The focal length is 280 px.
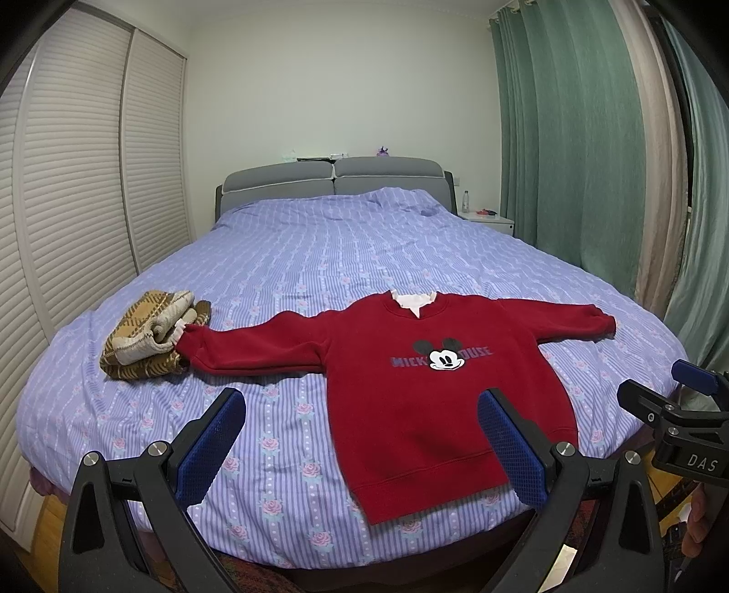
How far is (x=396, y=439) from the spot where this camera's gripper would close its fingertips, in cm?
20.2

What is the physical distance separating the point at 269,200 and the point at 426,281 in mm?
1602

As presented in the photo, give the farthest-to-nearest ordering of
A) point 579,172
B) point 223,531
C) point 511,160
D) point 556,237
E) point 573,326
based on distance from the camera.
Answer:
point 511,160 → point 556,237 → point 579,172 → point 573,326 → point 223,531

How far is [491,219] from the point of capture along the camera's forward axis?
85.29 inches

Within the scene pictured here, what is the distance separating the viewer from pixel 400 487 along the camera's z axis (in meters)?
0.253

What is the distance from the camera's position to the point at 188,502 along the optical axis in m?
0.059

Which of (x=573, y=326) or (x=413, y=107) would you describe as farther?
(x=413, y=107)

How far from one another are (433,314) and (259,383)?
1.101 feet

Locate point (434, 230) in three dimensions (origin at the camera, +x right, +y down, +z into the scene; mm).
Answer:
(311, -334, 1113)

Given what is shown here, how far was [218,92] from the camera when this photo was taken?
5.390 feet

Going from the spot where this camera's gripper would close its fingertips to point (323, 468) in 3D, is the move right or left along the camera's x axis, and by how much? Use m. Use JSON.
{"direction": "left", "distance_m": 0.042}

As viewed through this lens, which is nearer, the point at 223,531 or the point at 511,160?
the point at 223,531

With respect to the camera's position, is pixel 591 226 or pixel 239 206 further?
pixel 239 206

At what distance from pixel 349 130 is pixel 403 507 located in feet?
8.006

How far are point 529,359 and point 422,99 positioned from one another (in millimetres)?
2406

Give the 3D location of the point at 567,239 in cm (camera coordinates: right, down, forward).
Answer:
(139.7, -47.8, 147.3)

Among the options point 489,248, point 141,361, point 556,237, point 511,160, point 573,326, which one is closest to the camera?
point 141,361

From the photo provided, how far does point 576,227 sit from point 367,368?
179.4 cm

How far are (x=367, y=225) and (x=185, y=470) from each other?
1.268 m

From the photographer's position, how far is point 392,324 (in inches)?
19.17

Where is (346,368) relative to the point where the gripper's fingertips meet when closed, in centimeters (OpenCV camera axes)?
(-1.9, 4.7, 25.4)

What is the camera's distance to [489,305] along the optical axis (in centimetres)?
51.9

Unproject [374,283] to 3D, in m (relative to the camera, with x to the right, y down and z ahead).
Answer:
(0.031, -0.061, 0.637)

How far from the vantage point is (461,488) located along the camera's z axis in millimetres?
250

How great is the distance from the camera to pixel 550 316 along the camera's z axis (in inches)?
19.00

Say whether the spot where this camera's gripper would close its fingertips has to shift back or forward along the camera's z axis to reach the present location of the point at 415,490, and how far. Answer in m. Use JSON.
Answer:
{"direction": "forward", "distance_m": 0.120}

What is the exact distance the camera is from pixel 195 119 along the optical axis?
5.607 ft
